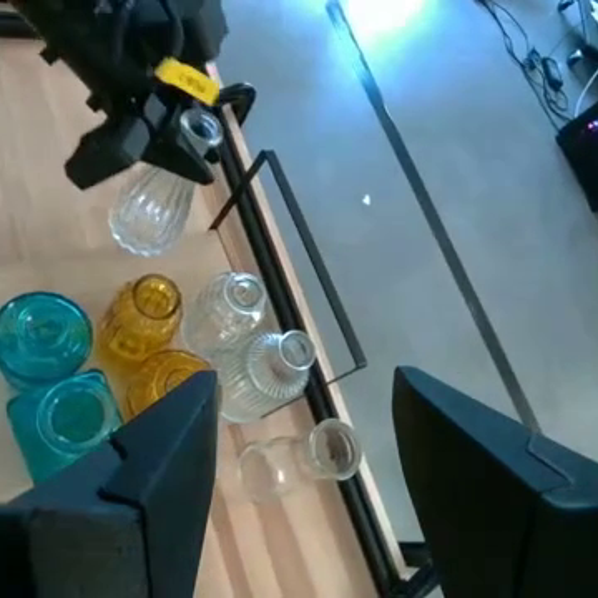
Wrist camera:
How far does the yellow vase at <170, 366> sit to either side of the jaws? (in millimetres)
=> Should be 75 millimetres to the left.
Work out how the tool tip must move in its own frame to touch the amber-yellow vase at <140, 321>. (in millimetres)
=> You'd move 97 millimetres to the left, 97 millimetres down and 266 millimetres forward.
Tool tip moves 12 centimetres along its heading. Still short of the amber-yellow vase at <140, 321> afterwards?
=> yes
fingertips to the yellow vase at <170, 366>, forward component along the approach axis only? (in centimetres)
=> 25.5 centimetres along the approach axis.
